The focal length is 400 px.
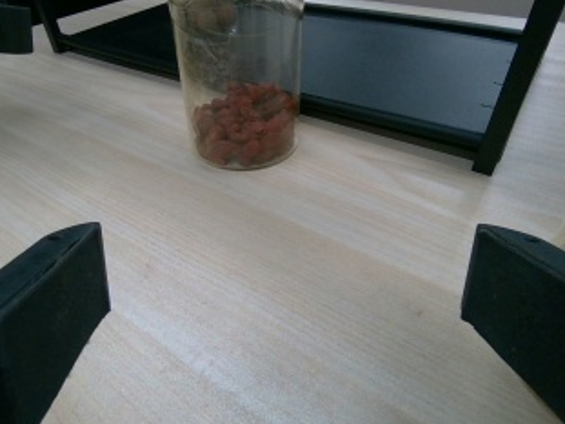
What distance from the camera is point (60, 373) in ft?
0.228

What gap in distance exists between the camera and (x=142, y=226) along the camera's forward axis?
184 mm

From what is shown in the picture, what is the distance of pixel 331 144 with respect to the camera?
0.788 ft

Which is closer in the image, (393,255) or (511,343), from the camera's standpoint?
(511,343)

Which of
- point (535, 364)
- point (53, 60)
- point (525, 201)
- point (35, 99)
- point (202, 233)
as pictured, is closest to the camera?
point (535, 364)

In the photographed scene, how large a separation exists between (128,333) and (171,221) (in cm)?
6.2

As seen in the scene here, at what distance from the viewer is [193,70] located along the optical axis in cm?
19.2

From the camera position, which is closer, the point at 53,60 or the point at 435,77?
the point at 435,77

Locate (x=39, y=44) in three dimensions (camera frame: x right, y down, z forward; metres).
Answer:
(-0.256, -0.176, 0.391)

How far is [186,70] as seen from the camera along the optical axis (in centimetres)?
19.6

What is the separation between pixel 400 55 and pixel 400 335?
25.3 cm

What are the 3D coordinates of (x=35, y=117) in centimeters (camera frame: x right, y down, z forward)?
(-17.8, -6.8, 26.9)

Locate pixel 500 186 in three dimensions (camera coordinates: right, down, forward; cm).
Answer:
(11.0, -1.3, 21.1)

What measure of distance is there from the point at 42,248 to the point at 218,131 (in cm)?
14.5

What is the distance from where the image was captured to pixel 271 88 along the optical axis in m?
0.201

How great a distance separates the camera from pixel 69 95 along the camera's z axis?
0.968 ft

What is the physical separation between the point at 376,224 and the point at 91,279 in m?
0.137

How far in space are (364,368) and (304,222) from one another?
7.4cm

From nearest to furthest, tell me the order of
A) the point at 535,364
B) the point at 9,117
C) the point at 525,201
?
the point at 535,364 < the point at 525,201 < the point at 9,117

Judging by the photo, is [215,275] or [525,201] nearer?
[215,275]

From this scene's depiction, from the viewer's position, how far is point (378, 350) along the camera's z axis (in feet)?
0.459

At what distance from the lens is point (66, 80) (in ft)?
1.042

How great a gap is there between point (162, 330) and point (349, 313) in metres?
0.070
